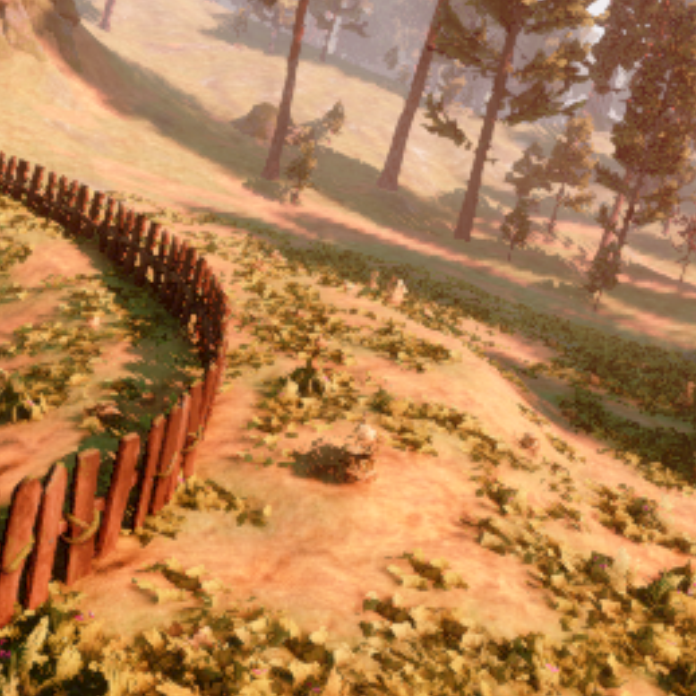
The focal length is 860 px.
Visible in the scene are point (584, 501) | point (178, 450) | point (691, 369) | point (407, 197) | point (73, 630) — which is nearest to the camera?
point (73, 630)

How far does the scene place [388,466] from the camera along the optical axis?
11625mm

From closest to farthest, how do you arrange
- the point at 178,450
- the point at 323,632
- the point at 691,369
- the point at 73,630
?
the point at 73,630
the point at 323,632
the point at 178,450
the point at 691,369

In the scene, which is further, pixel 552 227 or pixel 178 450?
pixel 552 227

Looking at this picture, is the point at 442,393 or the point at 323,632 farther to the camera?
the point at 442,393

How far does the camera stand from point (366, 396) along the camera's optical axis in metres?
13.4

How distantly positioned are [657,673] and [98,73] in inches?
2226

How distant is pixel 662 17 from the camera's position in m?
53.2

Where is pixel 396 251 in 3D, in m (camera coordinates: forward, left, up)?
(44.27, -2.57, 5.19)

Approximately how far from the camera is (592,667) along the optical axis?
349 inches

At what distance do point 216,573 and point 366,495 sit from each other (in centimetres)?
251

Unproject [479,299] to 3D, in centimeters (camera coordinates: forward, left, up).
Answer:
(3446, -536, 208)

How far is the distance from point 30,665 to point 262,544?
131 inches

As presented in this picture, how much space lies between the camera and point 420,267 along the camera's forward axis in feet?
129

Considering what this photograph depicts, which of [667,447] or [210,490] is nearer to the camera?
[210,490]

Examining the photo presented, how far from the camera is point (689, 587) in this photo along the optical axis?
11727 mm

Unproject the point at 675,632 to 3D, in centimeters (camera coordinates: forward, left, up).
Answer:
(1044, -390, -332)

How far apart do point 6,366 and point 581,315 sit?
105 feet

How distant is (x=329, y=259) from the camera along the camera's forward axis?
115 ft

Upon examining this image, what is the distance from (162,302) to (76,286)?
1795 mm

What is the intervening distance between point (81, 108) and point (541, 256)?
29777 millimetres

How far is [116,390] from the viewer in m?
13.1

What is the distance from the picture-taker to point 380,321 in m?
17.8
